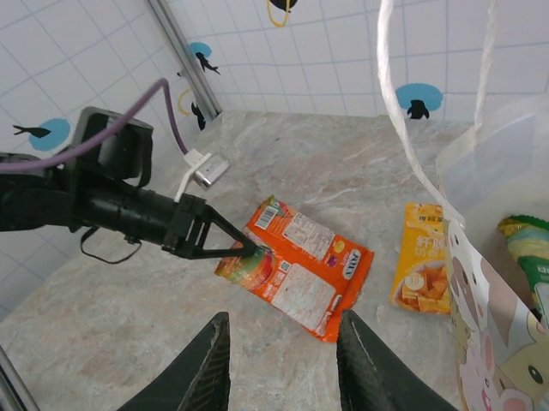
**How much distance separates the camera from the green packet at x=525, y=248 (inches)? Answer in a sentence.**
The green packet at x=525, y=248 lies at roughly 7.7 in from the camera.

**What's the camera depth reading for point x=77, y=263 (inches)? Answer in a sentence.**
From where the picture was taken, point x=77, y=263 is about 26.3 in away.

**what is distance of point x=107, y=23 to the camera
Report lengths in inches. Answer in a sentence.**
The camera's distance to point x=107, y=23 comes out to 28.3 in.

